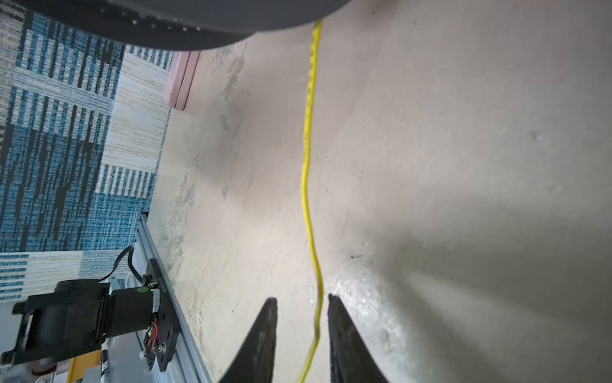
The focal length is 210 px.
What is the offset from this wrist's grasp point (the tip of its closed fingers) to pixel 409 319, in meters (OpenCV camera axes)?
(0.053, 0.009, 0.011)

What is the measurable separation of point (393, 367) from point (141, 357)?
48.9 cm

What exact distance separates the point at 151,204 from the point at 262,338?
0.571 metres

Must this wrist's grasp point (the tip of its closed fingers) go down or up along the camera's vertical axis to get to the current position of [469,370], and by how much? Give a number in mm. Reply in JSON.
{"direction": "down", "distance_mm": 19}

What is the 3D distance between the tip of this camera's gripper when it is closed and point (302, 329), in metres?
0.069

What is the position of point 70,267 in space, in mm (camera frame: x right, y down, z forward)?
(-570, 180, 528)

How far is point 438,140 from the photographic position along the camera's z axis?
0.350 ft

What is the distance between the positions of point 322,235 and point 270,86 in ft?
0.508

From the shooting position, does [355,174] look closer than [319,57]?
Yes

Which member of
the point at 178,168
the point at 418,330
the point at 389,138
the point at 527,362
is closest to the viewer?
the point at 527,362

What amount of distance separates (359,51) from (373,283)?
0.141m

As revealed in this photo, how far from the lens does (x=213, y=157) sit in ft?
0.981

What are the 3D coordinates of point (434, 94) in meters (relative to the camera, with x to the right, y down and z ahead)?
(0.068, -0.045, 0.111)

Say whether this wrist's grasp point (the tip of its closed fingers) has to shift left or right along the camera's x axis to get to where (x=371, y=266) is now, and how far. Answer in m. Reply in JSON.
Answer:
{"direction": "right", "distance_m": 0.040}

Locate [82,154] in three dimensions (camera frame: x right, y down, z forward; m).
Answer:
(-0.507, -0.074, 0.495)

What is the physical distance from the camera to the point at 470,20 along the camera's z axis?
104mm

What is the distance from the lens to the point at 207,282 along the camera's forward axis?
261 millimetres

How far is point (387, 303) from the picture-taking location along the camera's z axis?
0.114 m

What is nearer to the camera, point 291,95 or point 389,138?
point 389,138

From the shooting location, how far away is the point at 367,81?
0.140m

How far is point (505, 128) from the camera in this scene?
0.295ft

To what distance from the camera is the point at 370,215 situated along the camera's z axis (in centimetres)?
12.7

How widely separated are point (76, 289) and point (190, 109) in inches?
12.07

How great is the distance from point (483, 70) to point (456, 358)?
11.9 centimetres

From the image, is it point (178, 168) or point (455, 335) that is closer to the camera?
point (455, 335)

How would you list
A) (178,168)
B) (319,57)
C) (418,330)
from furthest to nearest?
(178,168) → (319,57) → (418,330)

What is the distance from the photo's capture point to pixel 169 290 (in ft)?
1.149
